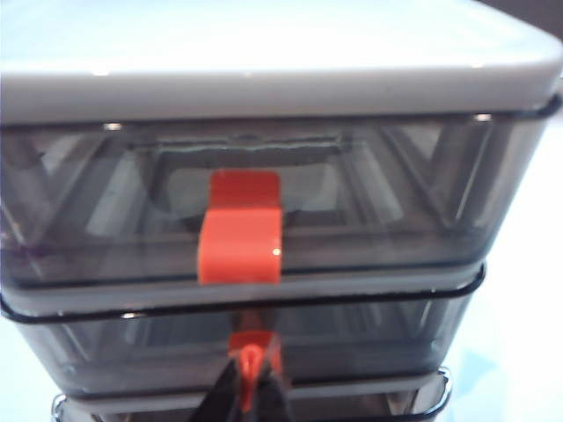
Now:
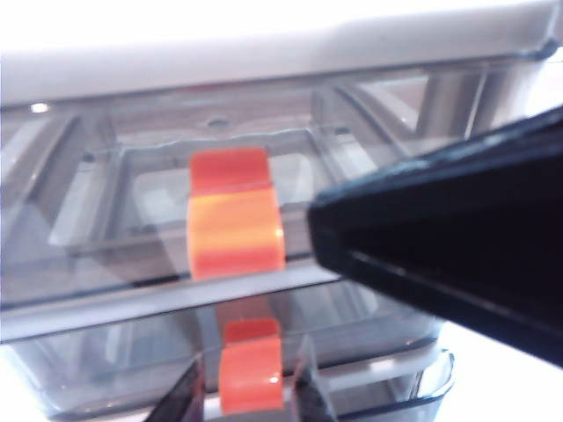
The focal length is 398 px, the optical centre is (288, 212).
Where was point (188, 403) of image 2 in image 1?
on the gripper
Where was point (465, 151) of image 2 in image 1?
moved
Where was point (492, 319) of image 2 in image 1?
on the gripper
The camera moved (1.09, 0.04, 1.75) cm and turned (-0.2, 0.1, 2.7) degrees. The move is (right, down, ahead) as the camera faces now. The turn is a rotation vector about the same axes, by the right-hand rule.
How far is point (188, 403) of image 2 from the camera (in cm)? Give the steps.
Same point in image 1: it moves with the camera, so can't triangulate
Depth ≈ 8.0 cm
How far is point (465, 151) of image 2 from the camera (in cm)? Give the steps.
Same point in image 1: it moved, so can't triangulate
Depth ≈ 4.6 cm
